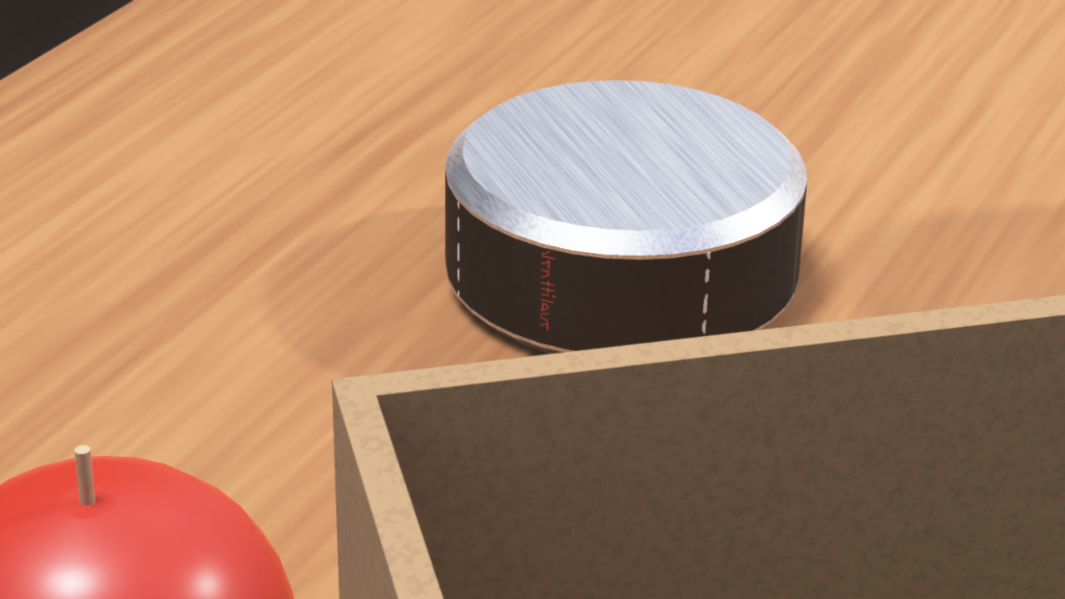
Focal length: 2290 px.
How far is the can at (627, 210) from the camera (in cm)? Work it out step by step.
True size ≈ 8.4 cm
Opposite edges: (445, 231), (805, 190)
Size in the image = √((805 - 445)² + (231 - 190)²) = 362 px
Distance = focal length · true size / size in the image = 2290 · 8.4 / 362 = 53.1 cm
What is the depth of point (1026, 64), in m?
0.666
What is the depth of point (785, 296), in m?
0.535
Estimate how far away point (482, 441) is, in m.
0.300
